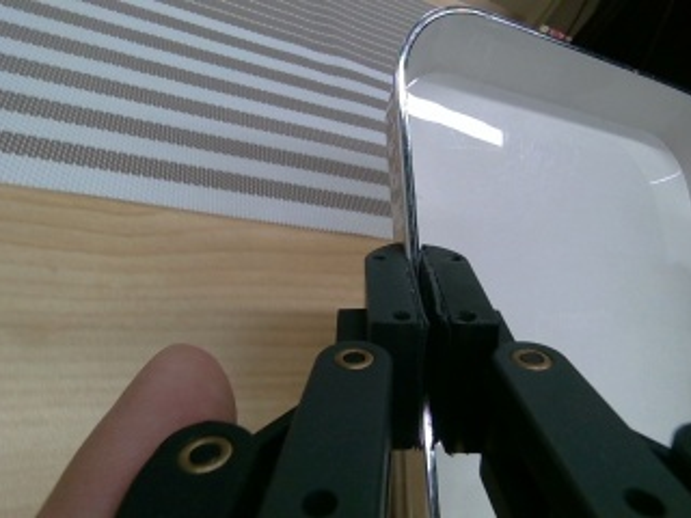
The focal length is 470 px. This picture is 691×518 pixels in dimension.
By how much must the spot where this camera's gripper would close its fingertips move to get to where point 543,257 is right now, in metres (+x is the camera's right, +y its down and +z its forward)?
(0.052, -0.008, 0.045)

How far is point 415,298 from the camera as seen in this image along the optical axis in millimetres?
83

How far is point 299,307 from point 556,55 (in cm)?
13.5

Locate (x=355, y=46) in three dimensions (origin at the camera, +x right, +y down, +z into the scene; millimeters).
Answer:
(7, -150, 331)

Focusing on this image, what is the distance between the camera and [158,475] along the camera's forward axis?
0.054 m

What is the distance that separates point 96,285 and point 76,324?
15 millimetres

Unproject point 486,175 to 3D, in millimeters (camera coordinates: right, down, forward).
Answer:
(50, -29, 162)

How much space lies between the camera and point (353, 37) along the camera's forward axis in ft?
1.105

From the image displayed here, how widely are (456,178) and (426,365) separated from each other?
0.307 feet

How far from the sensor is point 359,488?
4.9 cm

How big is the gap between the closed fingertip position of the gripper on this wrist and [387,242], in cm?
11.8

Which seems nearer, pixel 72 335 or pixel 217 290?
pixel 72 335

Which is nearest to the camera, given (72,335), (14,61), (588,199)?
(72,335)

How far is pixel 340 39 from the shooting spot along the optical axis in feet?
1.075

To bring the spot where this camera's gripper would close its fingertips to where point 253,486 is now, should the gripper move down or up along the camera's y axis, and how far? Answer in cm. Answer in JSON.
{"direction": "down", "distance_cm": 1.9}

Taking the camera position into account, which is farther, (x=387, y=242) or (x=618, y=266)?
(x=387, y=242)

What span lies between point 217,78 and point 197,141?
52 mm

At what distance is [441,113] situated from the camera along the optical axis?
16.5 centimetres

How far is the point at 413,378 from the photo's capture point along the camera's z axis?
0.076m

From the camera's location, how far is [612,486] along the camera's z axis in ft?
0.156

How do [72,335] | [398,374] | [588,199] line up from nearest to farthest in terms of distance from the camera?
1. [398,374]
2. [72,335]
3. [588,199]

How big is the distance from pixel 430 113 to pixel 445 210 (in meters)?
0.039

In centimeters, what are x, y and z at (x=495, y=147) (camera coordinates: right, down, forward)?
(5.5, -4.1, 16.8)

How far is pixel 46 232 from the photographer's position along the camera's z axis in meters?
0.168

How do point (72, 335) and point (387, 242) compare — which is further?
point (387, 242)

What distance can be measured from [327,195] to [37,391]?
5.55 inches

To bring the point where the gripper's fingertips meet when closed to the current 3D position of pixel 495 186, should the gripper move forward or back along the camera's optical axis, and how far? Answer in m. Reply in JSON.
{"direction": "forward", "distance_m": 0.049}
